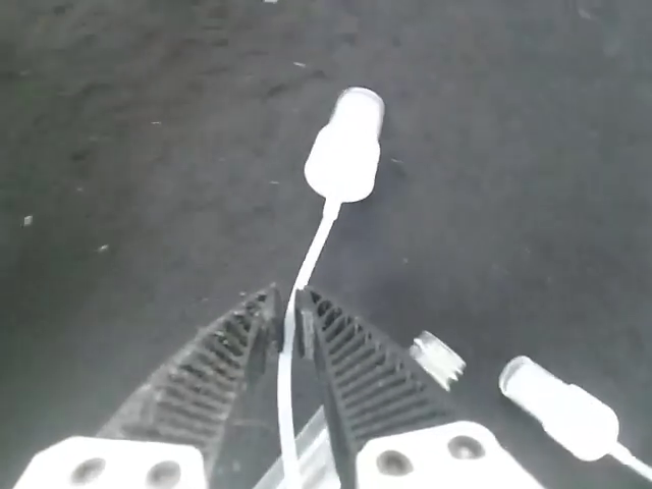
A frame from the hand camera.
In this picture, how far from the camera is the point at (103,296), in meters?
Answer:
0.17 m or so.
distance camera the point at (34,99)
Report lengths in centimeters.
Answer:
I'd say 17 cm.
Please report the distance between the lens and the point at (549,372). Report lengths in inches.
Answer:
Looks like 8 in.
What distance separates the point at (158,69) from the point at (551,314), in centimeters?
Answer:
About 18 cm, straight-line.
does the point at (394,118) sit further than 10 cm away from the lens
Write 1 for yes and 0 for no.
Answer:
1
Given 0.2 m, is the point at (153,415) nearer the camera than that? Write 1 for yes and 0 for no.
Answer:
1
